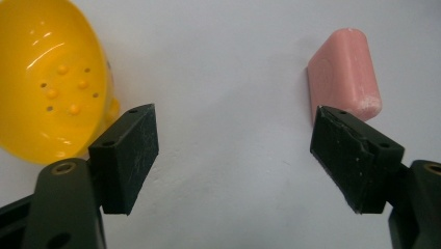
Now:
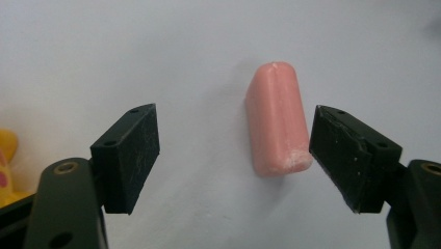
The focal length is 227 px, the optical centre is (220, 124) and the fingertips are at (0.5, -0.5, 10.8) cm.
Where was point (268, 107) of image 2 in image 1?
[344, 61]
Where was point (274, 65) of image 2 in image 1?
[349, 30]
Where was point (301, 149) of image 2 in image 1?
[373, 96]
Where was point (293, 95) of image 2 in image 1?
[366, 55]
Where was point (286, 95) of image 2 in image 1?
[360, 54]
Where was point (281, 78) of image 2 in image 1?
[355, 40]
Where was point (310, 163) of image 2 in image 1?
[380, 109]
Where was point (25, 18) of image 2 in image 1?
out of view
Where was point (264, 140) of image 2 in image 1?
[338, 88]
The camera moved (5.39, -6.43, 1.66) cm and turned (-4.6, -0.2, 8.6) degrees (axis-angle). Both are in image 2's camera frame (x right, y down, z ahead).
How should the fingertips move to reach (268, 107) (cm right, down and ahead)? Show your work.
Same point in image 1: (344, 61)
Lens distortion: small
Without the rotation = (344, 61) rotated by (4.6, 0.2, -8.6) degrees = (336, 22)
Parallax in y = 22 − 107 = -85 px
Pixels from centre = 22 − 124 = -102 px
Depth = (focal length × move down − pixels from centre × move ahead) ÷ parallax = (227 × (-6.43) − (-102) × 1.66) ÷ (-85) = (-1459.61 − (-169.32)) ÷ (-85) = -1290.29 ÷ (-85) = 15.2 cm
Right of the camera = (x − centre x) × depth ÷ focal length = (268 − 220) × 15.2 ÷ 227 = 3.2 cm
Down from the camera = (y − centre y) × depth ÷ focal length = (107 − 124) × 15.2 ÷ 227 = -1.1 cm
Offset = (right, down, depth) − fingertips = (3.2, -1.1, 15.2) − (0.5, -0.5, 10.8) = (2.7, -0.6, 4.4) cm
Between the fingers? no
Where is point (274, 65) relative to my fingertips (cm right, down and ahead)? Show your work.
Same point in image 1: (349, 30)
Lens distortion: small
Without the rotation = (349, 30) rotated by (4.6, 0.2, -8.6) degrees = (338, -12)
Parallax in y = -12 − 65 = -77 px
Pixels from centre = -12 − 124 = -136 px
Depth = (focal length × move down − pixels from centre × move ahead) ÷ parallax = (227 × (-6.43) − (-136) × 1.66) ÷ (-77) = (-1459.61 − (-225.76)) ÷ (-77) = -1233.85 ÷ (-77) = 16.0 cm
Right of the camera = (x − centre x) × depth ÷ focal length = (274 − 220) × 16.0 ÷ 227 = 3.8 cm
Down from the camera = (y − centre y) × depth ÷ focal length = (65 − 124) × 16.0 ÷ 227 = -4.2 cm
Offset = (right, down, depth) − fingertips = (3.8, -4.2, 16.0) − (0.5, -0.5, 10.8) = (3.3, -3.7, 5.2) cm
Between the fingers? no
